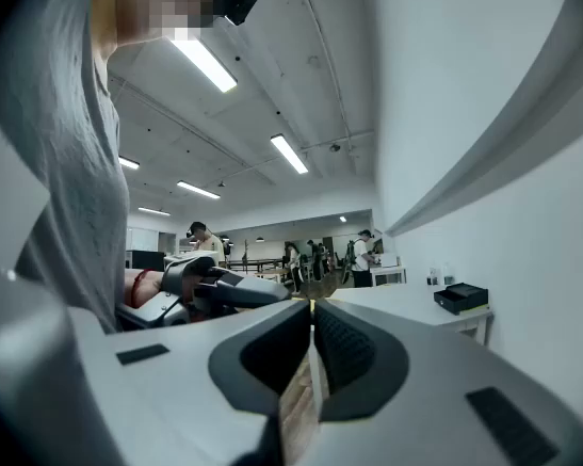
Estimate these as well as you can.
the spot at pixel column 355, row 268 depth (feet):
10
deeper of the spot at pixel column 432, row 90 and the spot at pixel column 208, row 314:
spot at pixel column 432, row 90
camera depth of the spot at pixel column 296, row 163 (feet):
9
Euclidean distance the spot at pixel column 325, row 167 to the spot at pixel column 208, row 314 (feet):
12
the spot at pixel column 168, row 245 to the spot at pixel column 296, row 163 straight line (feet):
20
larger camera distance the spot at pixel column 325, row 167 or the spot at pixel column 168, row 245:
spot at pixel column 168, row 245
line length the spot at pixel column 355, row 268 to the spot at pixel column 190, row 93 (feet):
13
